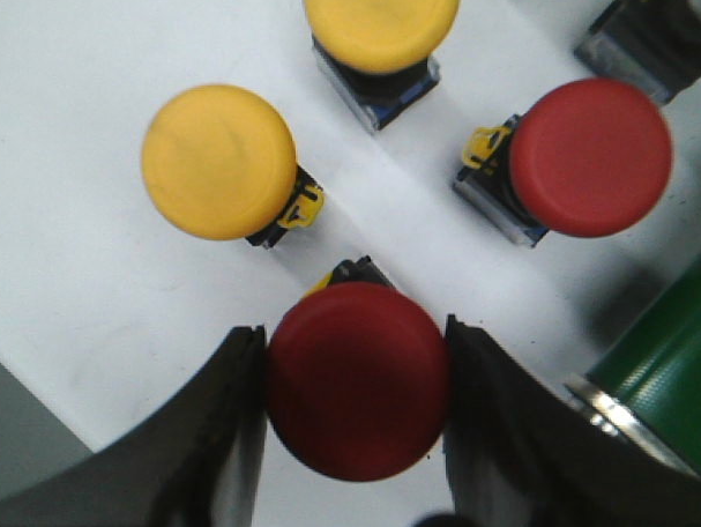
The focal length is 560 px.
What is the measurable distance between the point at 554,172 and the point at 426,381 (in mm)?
62

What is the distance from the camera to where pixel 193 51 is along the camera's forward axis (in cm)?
21.1

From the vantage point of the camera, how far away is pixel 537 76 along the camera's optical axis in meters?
0.21

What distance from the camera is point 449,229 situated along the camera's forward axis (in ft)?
0.70

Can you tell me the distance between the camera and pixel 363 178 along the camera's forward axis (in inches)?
8.34

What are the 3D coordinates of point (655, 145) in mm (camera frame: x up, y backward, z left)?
(28, -135, -73)

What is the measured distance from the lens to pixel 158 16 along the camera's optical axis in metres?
0.21

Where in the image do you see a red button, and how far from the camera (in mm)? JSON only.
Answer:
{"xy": [359, 383], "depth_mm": 111}

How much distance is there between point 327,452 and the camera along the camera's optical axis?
11.1cm

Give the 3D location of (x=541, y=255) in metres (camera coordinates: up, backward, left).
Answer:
(0.003, -0.212, -0.071)

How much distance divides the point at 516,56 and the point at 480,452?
16.0 centimetres

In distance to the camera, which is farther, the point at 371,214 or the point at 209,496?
the point at 371,214

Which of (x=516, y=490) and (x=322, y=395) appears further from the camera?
(x=322, y=395)

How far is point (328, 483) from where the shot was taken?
8.54 inches

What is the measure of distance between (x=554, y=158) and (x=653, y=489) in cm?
8.8

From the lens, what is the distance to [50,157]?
21.3cm

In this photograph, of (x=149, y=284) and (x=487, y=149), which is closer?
(x=487, y=149)

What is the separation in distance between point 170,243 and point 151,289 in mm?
19
